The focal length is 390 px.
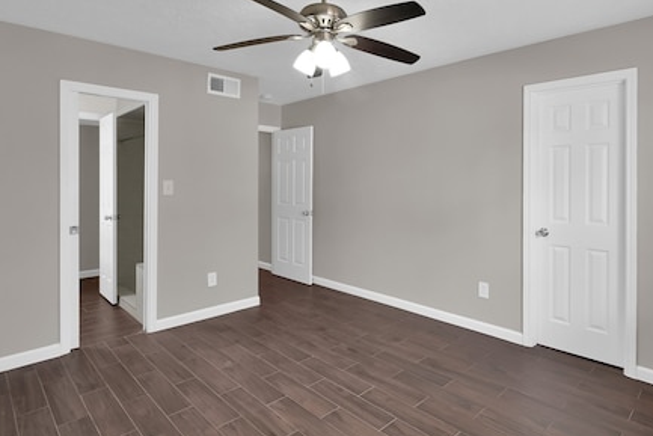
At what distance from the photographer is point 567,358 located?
3.05 m

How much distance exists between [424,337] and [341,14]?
270 centimetres

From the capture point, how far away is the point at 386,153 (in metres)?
4.26

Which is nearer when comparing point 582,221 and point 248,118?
point 582,221

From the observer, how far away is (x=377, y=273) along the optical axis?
446 cm

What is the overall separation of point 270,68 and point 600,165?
9.76ft

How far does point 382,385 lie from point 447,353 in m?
0.74

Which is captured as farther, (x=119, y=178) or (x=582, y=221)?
(x=119, y=178)

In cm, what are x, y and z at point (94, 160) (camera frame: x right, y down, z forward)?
(-327, -83, 557)

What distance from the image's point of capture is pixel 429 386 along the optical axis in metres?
2.68

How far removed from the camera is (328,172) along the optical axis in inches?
195

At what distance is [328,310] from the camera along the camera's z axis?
4.21 meters

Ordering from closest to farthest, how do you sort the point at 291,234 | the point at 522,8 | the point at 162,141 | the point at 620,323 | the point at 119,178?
1. the point at 522,8
2. the point at 620,323
3. the point at 162,141
4. the point at 119,178
5. the point at 291,234

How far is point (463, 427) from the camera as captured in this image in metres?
2.25

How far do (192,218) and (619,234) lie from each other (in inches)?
140

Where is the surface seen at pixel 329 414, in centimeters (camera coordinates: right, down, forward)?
(2, 113, 238)

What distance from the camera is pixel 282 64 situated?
11.9 ft

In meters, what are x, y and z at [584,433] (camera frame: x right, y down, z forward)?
(1.40, 1.16, 2.18)

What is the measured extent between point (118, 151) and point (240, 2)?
8.46ft

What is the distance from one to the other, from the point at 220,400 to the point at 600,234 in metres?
2.90

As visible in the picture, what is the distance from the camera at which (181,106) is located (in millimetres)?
3624

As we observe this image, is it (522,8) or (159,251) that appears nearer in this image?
(522,8)

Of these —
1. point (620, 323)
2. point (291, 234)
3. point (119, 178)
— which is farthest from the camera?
point (291, 234)
